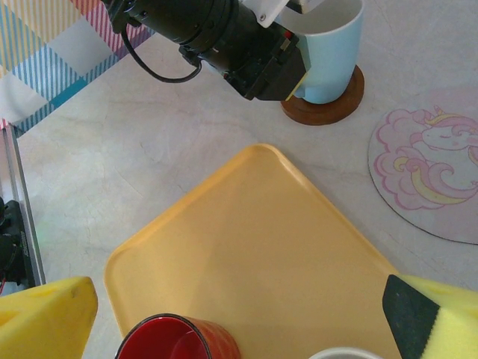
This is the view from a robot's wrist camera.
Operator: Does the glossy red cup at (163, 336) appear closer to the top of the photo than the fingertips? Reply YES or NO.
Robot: NO.
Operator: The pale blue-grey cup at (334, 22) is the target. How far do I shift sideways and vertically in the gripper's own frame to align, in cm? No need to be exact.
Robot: Right by 10 cm / up by 9 cm.
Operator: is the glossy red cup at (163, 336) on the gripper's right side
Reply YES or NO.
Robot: NO.
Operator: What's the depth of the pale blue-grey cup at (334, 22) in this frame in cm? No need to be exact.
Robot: 31 cm.
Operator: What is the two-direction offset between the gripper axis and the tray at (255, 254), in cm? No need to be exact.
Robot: Right by 2 cm / down by 14 cm.
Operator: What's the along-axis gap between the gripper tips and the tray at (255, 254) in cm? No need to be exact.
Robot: 19 cm.
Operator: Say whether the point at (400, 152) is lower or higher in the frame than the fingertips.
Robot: Higher.
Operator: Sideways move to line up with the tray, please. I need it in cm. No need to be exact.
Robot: Right by 2 cm.
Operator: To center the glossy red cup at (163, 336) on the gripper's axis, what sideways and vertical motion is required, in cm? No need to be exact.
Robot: Left by 7 cm / down by 18 cm.
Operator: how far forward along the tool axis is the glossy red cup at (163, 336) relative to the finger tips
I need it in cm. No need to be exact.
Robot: 11 cm.
